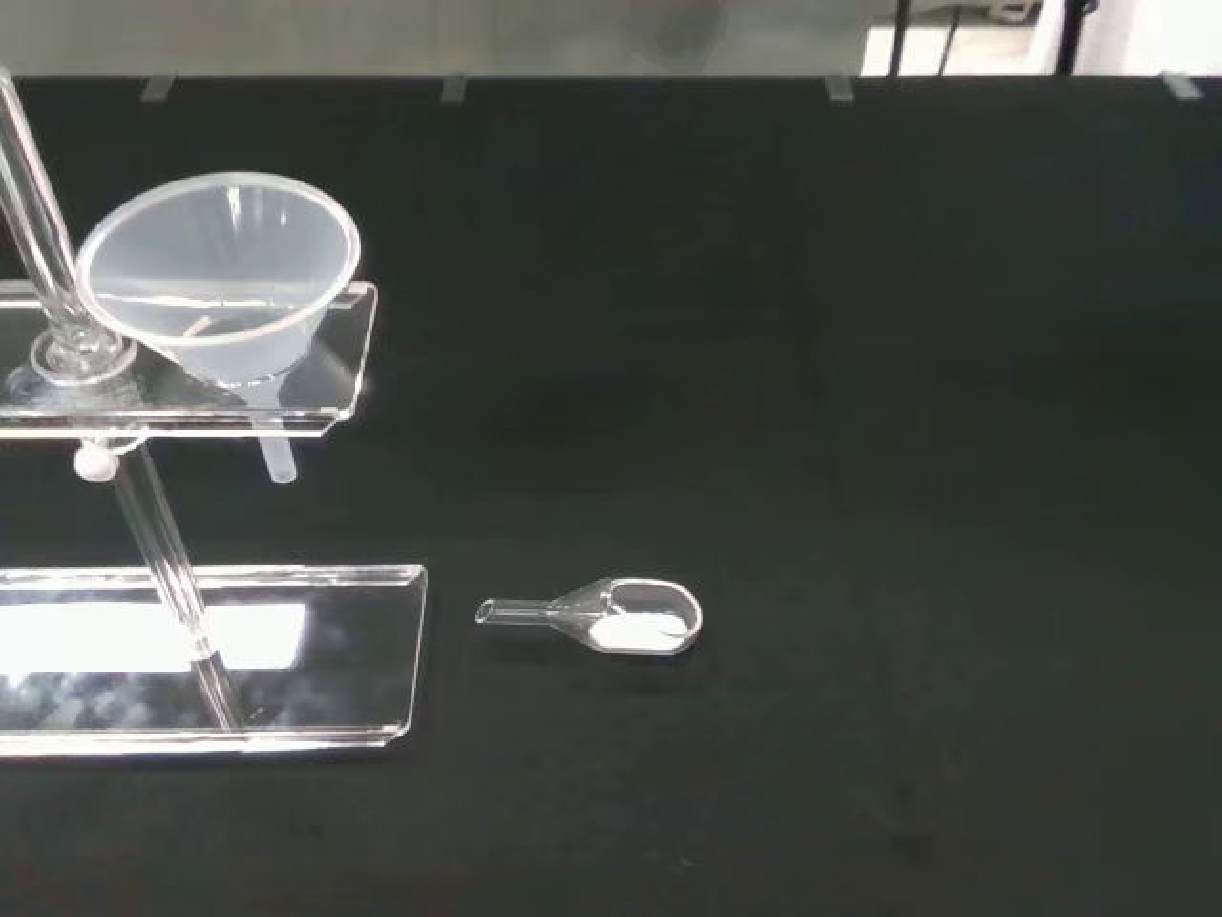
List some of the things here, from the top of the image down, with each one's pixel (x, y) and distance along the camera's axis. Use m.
translucent plastic funnel: [231, 277], 0.427 m
clear plastic scoop: [608, 616], 0.550 m
clear acrylic stand: [167, 654], 0.538 m

